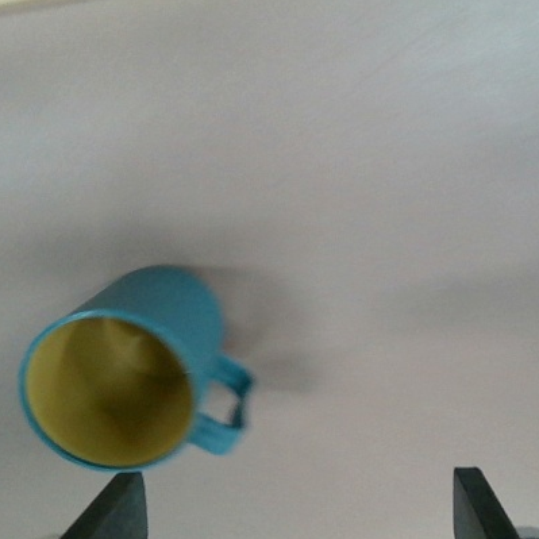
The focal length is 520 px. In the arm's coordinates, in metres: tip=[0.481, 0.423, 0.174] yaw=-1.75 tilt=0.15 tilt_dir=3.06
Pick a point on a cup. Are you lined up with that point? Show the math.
Cup: pixel (122, 369)
Spot straight below the gripper: (311, 313)
Error right in the image ≈ -0.108 m
Error up in the image ≈ -0.021 m
Image right, in the arm's axes = (cos(yaw), sin(yaw)) = (cos(-1.75), sin(-1.75)) = (-0.178, -0.984)
Image up, in the arm's axes = (-sin(yaw), cos(yaw)) = (0.984, -0.178)
Move = error right * image right + error up * image up = -0.108 * (-0.178, -0.984) + (-0.021) * (0.984, -0.178) = (-0.001, 0.110) m
Goal = tip + move = (0.481, 0.423) + (-0.001, 0.110) = (0.480, 0.533) m
Distance to move = sqrt((-0.001)^2 + 0.110^2) = 0.110 m
Lined up (within 0.02 m)? 0.110 >= 0.02, so no
